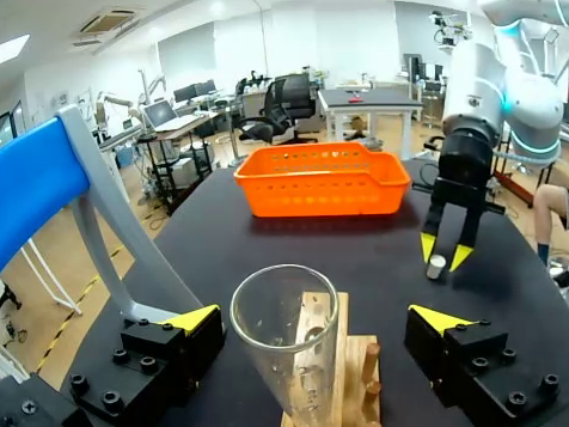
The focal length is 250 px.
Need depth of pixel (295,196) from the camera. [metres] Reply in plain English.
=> About 0.42 m.
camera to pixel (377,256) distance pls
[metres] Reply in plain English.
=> Estimated at 0.34 m.
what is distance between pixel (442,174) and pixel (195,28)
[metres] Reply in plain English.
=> My estimate is 6.16 m.
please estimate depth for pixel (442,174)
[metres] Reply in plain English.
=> Roughly 0.27 m.
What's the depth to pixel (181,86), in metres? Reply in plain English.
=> Close to 5.10 m.
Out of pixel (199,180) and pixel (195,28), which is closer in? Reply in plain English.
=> The nearer one is pixel (199,180).
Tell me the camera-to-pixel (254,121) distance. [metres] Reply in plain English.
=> It's 2.28 m away.
